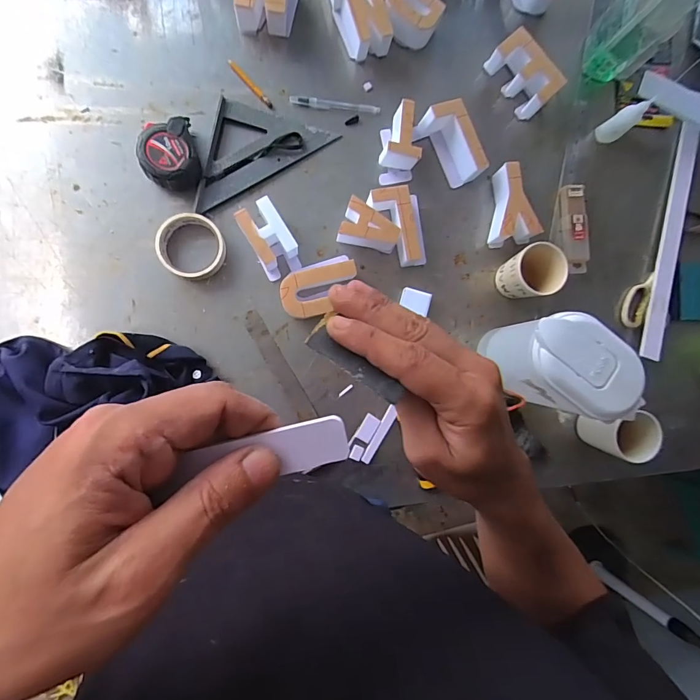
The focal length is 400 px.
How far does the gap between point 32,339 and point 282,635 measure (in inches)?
21.06

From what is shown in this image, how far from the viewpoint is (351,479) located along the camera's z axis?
0.607 metres

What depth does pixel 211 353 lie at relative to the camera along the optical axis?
0.587m

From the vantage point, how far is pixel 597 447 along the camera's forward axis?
61.8 cm

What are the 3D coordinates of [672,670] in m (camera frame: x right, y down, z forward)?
(0.863, 0.858, 1.074)

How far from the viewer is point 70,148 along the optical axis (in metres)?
0.576

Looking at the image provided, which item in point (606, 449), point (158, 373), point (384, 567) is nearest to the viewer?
point (384, 567)

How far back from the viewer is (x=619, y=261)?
69.6cm

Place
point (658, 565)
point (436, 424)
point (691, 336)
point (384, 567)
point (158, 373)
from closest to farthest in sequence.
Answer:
point (436, 424)
point (384, 567)
point (158, 373)
point (691, 336)
point (658, 565)

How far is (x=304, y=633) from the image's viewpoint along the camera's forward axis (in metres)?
0.245

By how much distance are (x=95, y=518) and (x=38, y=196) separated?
63.2 centimetres

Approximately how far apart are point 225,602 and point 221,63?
2.295ft

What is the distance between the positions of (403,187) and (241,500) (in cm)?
54.1

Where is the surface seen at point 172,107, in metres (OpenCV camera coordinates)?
(-0.264, -0.359, 0.595)

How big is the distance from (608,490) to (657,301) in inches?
53.27

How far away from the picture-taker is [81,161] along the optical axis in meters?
0.578

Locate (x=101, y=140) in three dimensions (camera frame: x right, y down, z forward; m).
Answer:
(-0.361, -0.304, 0.583)

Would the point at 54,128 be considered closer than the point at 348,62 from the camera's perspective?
Yes

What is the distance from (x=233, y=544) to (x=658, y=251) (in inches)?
31.58

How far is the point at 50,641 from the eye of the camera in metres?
0.114

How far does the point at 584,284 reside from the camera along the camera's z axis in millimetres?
676

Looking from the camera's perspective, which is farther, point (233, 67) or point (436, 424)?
point (233, 67)

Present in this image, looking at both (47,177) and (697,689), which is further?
(697,689)
